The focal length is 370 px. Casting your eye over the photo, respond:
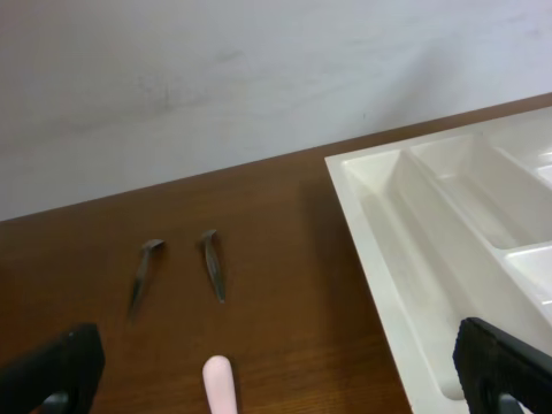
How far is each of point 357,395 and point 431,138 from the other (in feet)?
1.01

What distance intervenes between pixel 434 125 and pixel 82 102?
1.779 ft

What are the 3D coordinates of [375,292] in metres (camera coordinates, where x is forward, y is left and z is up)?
(0.248, -0.066, -0.057)

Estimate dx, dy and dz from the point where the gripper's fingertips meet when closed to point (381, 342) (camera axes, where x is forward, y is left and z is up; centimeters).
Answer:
(18.5, -7.9, -6.8)

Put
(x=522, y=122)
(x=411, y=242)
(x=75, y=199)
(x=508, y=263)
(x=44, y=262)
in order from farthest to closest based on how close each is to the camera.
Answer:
(x=75, y=199)
(x=44, y=262)
(x=522, y=122)
(x=411, y=242)
(x=508, y=263)

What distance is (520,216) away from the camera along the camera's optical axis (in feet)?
1.14

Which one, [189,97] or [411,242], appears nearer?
[411,242]

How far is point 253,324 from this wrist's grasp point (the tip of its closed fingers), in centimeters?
24.1

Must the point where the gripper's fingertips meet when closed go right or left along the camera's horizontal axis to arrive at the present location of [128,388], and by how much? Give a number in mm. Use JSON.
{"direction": "left", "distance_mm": 119}

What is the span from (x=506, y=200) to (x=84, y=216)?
58.7 cm

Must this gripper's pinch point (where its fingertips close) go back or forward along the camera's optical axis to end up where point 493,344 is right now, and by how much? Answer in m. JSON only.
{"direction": "back", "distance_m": 0.017}

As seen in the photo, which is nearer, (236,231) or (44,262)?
(236,231)

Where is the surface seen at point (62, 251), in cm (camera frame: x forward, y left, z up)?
(51.9, 29.6, -6.1)

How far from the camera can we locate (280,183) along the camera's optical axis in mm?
537

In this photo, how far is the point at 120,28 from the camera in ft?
1.71

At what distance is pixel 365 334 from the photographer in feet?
0.95

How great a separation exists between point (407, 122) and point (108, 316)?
0.51m

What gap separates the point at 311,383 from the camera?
0.27 m

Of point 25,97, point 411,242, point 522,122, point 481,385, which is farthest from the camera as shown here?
point 25,97

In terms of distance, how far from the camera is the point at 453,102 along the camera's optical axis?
0.59 m

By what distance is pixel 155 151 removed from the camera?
608 millimetres

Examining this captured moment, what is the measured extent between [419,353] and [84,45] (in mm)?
570

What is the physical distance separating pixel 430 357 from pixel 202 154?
18.21 inches

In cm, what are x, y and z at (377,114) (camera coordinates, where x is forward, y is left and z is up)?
(59.6, -16.3, 14.8)

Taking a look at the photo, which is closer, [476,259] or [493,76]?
[476,259]

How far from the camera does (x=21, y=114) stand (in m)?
0.57

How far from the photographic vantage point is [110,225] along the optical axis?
549mm
